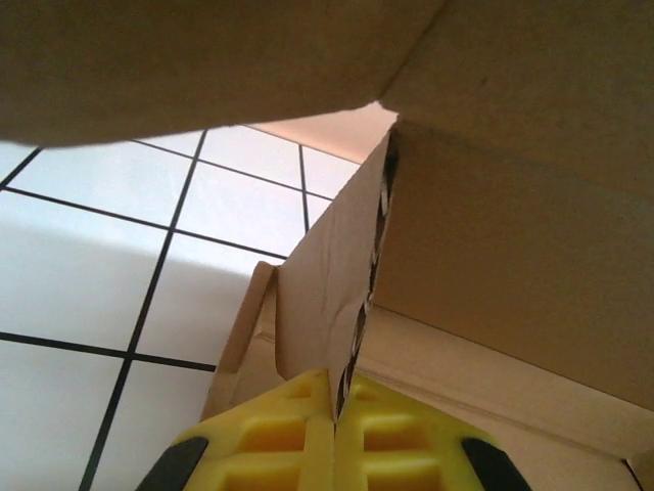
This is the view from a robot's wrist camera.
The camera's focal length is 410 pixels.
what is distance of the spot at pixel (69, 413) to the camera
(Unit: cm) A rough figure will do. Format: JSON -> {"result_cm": 17}
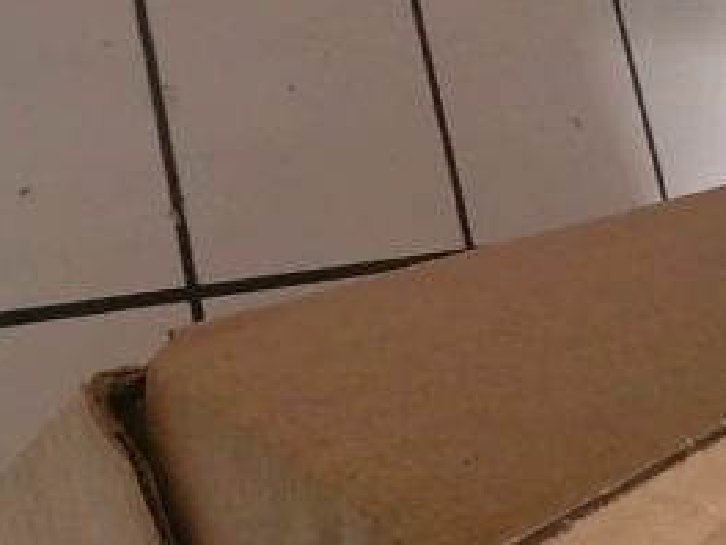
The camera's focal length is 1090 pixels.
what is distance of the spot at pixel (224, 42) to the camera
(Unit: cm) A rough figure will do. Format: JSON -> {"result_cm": 31}
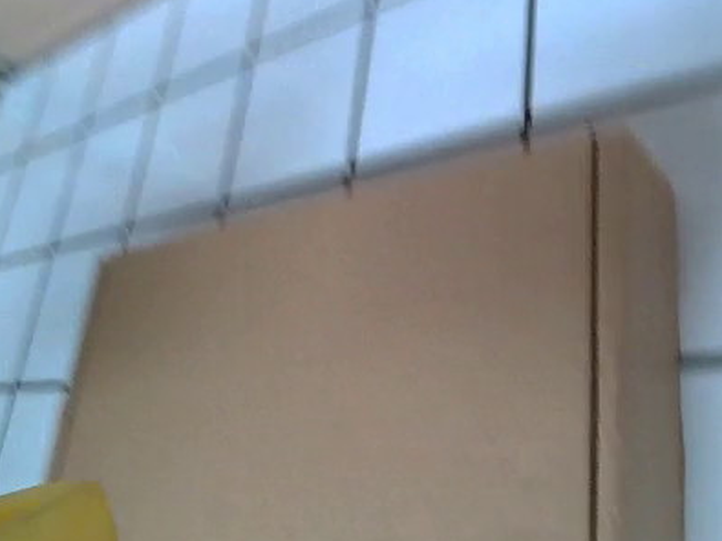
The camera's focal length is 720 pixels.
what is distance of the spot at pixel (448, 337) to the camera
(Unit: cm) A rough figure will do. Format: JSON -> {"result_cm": 22}
